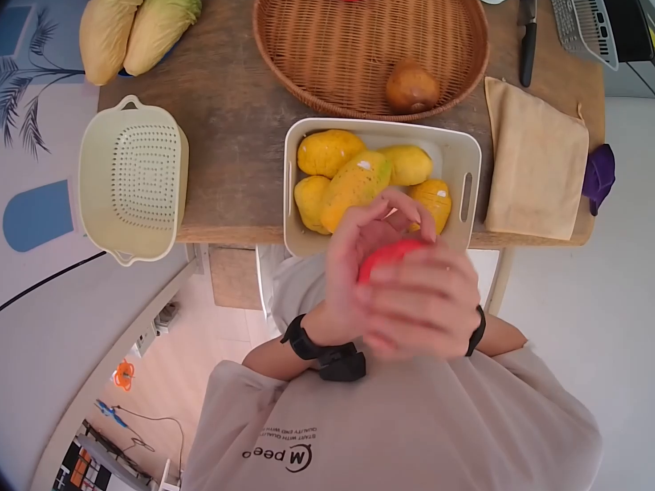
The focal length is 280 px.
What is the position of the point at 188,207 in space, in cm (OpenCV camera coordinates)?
(-22.5, -5.9, 39.9)

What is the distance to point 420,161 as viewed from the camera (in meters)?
0.323

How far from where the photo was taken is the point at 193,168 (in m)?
0.378

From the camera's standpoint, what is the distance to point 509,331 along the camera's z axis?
1.138 ft

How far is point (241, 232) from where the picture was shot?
1.381 feet

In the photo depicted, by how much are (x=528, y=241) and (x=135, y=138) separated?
0.770 m

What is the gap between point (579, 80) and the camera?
29.5 centimetres

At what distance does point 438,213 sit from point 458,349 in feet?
0.734

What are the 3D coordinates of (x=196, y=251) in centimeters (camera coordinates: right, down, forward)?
(-66.2, 3.3, 126.7)

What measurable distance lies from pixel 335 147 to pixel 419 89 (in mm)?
131

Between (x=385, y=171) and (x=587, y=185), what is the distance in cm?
49.9

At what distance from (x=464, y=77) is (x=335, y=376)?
1.551 feet

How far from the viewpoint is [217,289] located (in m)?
1.194

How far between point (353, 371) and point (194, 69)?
479 mm

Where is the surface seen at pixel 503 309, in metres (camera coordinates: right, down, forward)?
(0.990, 0.372, 1.298)

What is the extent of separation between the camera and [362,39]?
319 mm

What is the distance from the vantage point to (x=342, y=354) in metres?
0.275

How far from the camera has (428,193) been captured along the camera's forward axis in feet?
1.153
